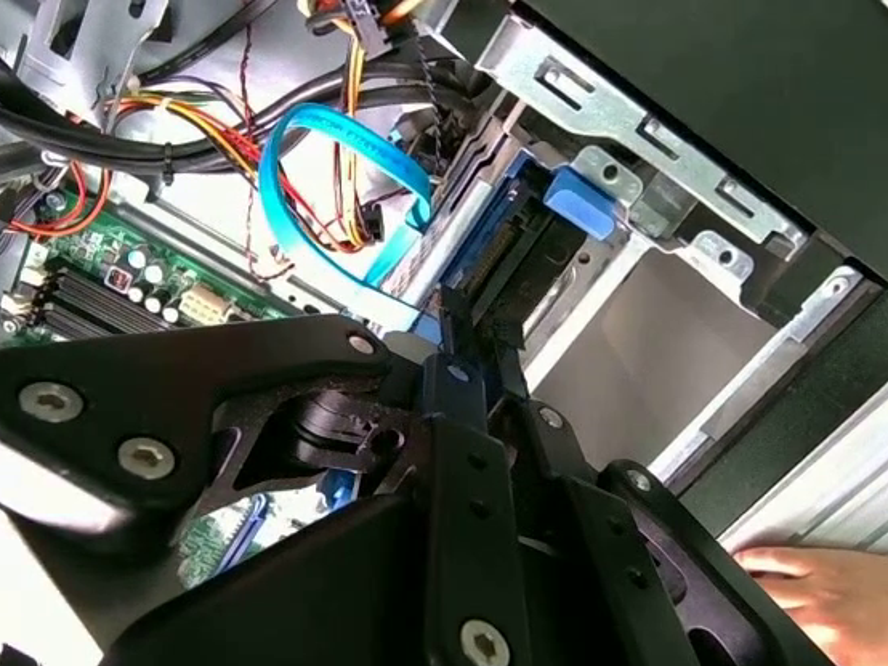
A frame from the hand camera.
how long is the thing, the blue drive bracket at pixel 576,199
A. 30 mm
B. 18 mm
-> B.
